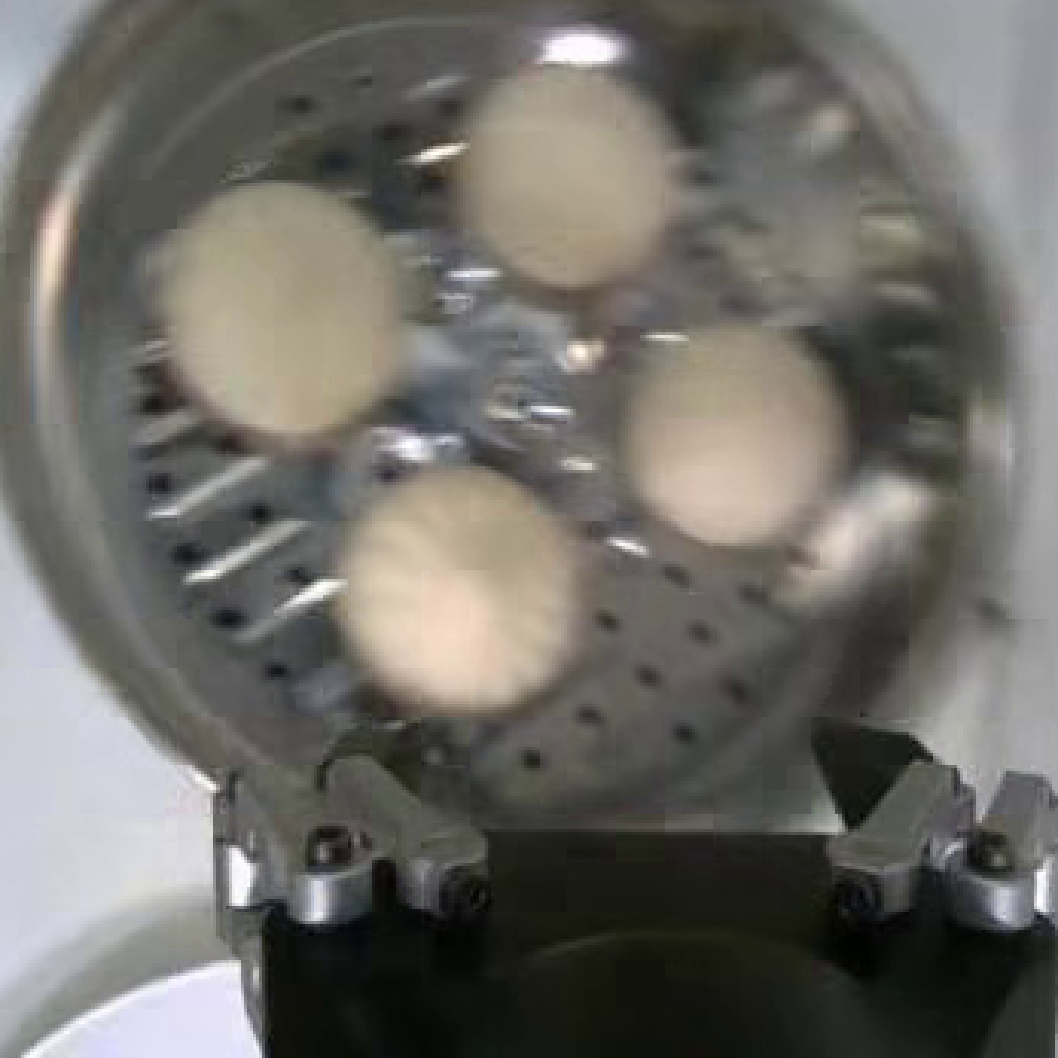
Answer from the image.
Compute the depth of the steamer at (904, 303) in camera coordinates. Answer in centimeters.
Close to 33.6 centimeters.
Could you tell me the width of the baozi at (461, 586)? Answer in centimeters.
roughly 7.4 centimeters
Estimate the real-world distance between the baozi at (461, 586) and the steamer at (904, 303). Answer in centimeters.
It comes to 17.3 centimeters.
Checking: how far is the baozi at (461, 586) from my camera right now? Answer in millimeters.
It's 309 millimeters away.
